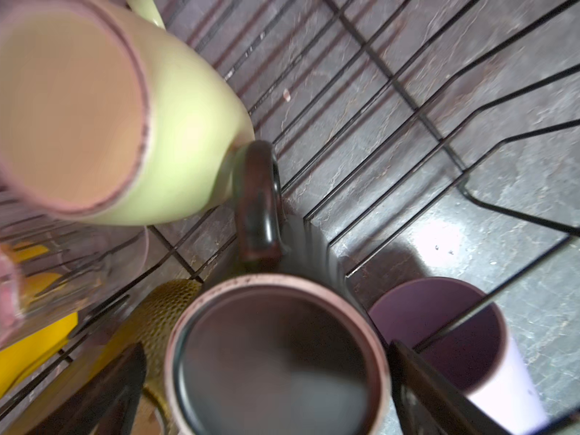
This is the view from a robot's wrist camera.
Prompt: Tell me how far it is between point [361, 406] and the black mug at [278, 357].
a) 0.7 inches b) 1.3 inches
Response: b)

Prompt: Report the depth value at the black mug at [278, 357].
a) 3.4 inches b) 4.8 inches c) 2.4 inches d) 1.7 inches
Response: a)

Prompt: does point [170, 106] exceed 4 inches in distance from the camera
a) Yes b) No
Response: b)

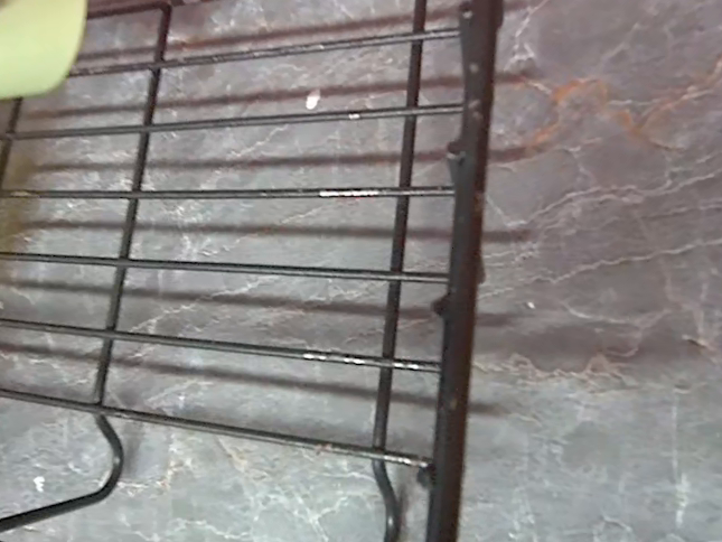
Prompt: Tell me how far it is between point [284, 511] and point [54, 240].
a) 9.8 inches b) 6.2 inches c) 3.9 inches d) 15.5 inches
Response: b)

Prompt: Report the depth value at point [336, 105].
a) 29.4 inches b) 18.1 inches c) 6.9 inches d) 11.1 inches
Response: d)

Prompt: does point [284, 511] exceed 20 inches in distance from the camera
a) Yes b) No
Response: b)

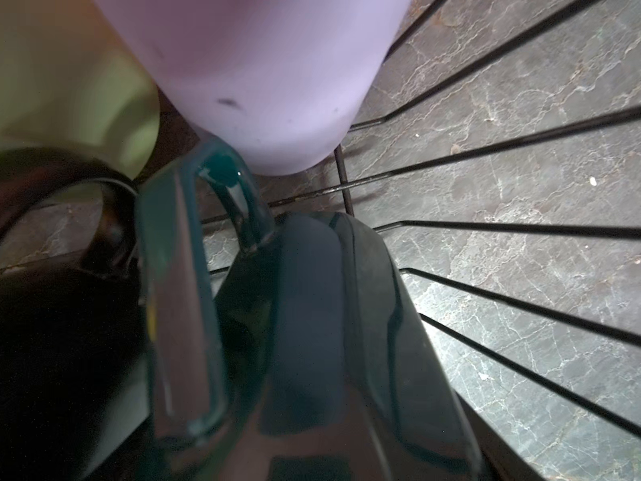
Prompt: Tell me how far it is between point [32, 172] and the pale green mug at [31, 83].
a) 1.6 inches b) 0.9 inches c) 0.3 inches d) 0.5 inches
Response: b)

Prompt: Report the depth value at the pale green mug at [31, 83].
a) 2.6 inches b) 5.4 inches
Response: a)

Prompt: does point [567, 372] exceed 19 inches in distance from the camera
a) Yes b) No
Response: b)

